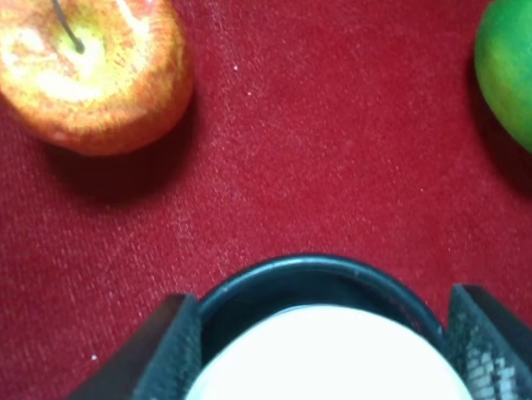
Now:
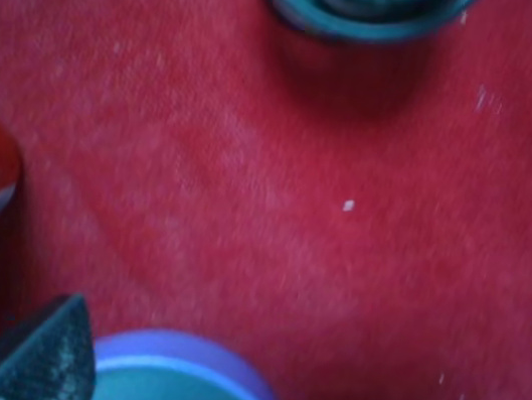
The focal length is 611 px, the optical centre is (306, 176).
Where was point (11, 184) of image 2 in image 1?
out of view
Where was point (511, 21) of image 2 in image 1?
out of view
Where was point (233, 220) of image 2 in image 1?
out of view
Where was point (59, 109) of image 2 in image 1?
out of view
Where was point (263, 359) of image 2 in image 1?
out of view
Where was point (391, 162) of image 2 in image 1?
out of view
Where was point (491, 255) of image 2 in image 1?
out of view
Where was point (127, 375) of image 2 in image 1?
out of view
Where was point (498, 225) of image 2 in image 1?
out of view
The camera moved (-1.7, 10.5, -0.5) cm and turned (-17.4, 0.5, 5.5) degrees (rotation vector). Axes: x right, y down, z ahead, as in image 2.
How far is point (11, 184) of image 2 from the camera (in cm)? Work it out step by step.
Same point in image 1: out of view, so can't triangulate
Depth ≈ 27.8 cm
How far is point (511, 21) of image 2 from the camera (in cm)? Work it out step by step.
Same point in image 1: out of view, so can't triangulate
Depth ≈ 30.0 cm
